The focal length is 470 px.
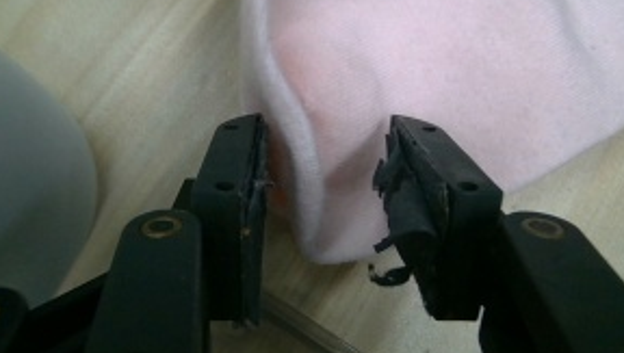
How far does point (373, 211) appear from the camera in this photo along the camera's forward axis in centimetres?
10.4

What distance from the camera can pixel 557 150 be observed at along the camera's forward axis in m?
0.122

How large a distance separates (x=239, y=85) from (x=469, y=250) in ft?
0.234

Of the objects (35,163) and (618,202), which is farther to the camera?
(618,202)

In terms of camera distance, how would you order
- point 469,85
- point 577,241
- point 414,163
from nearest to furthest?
1. point 577,241
2. point 414,163
3. point 469,85

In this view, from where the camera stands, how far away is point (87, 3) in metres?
0.118

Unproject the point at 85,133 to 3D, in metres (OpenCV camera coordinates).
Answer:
(-0.056, -0.011, 0.113)

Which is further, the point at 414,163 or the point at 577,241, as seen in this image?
the point at 414,163

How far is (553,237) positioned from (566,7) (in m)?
0.076

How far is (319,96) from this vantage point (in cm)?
9.9

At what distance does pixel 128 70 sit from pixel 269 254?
0.193 ft

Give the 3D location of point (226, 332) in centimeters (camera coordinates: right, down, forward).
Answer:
(-2.0, 3.7, 11.2)

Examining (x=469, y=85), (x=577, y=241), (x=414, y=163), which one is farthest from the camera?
(x=469, y=85)

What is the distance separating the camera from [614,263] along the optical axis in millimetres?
123

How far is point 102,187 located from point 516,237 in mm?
93

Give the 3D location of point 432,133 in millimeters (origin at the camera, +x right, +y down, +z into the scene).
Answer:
(23, -8, 92)

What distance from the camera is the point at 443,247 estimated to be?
0.242 ft

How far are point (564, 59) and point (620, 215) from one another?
0.141 feet

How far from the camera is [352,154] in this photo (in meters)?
0.102

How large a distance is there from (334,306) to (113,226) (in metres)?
0.057

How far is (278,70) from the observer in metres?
0.095

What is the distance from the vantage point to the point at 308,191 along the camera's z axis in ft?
0.322

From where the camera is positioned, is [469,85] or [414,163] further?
[469,85]
